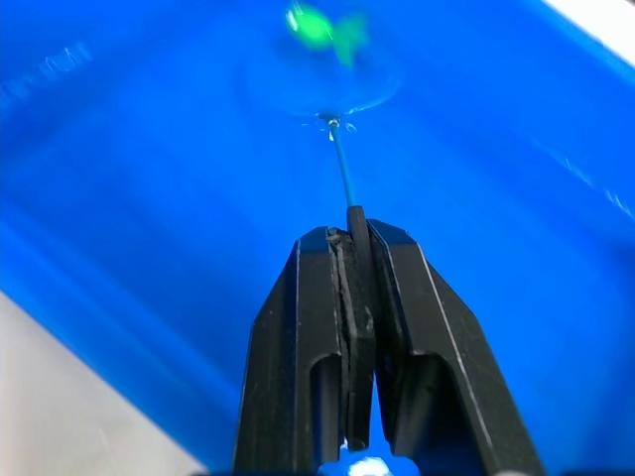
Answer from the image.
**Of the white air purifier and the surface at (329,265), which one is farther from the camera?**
Not visible.

